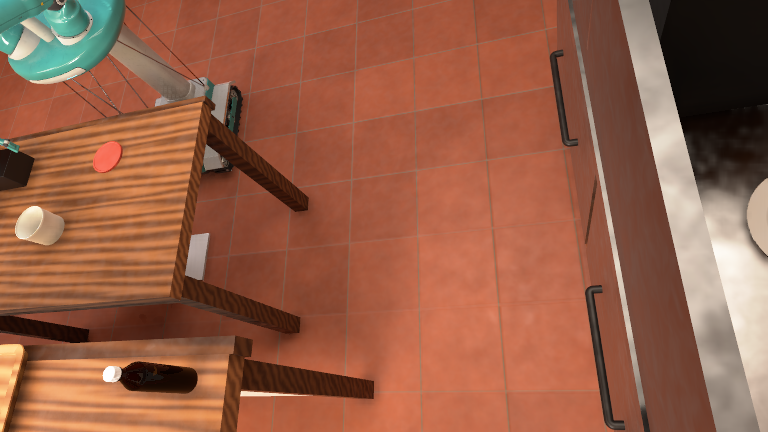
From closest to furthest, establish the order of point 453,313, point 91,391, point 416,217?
point 91,391, point 453,313, point 416,217

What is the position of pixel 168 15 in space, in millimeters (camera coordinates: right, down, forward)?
(-1490, -1386, 3372)

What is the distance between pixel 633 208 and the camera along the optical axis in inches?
32.40

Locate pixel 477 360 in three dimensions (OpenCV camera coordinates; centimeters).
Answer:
(36.8, 56.8, 191.8)

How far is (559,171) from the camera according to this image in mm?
2087

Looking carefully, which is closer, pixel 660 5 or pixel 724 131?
pixel 660 5

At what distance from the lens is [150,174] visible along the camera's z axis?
1.654 metres

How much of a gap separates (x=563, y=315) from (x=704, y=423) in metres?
1.359

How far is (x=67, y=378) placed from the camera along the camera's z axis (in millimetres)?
1205

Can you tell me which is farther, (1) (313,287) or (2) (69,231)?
(1) (313,287)

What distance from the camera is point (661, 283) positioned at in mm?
690

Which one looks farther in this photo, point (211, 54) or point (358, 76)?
point (211, 54)

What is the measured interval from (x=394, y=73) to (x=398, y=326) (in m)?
1.313

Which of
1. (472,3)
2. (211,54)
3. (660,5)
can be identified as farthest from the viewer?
(211,54)

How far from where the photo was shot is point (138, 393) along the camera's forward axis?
1.124 m

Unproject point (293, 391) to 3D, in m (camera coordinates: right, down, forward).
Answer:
(-0.258, 0.501, 1.391)

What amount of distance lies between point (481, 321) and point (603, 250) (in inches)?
29.87

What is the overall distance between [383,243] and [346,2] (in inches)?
60.36

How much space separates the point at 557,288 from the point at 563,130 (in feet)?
2.154

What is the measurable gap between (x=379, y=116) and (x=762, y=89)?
170.6cm

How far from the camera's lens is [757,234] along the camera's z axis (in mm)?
959

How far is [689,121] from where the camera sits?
109.6 centimetres

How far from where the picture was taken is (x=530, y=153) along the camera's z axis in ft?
7.081
